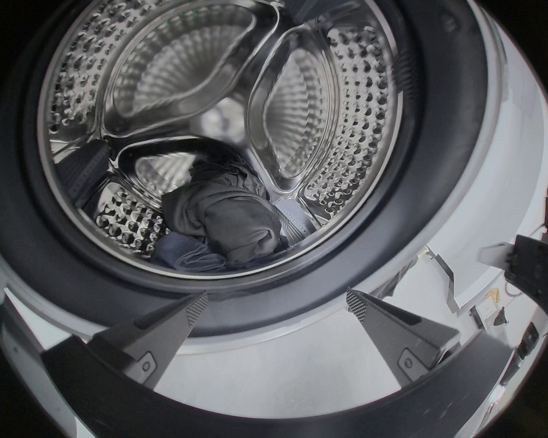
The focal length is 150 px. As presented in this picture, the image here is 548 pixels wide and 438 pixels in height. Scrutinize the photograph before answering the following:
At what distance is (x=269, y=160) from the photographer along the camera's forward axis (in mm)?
322

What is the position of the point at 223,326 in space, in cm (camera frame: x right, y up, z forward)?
(-5.5, -12.0, 13.7)

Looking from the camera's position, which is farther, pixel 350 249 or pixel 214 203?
pixel 214 203

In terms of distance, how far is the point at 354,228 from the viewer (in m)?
0.166

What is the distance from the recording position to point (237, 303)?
0.550ft

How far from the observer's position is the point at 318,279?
172 mm

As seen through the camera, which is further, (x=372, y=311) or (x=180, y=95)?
(x=180, y=95)

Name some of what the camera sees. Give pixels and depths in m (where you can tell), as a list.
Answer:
- dark clothes (225, 219): 0.193 m
- drum (320, 113)

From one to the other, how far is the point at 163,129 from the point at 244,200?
0.208 m

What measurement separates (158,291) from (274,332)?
0.447 ft

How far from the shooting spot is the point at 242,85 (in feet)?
0.631

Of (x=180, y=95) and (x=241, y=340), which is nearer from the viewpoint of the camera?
(x=241, y=340)

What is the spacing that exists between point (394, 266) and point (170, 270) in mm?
249

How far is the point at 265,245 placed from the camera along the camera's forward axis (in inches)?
7.87

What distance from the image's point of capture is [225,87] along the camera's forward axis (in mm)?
188

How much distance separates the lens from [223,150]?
26.8 cm

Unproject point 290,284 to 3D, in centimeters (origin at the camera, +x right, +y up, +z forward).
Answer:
(2.3, -8.7, 18.5)

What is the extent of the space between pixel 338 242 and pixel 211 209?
0.576ft
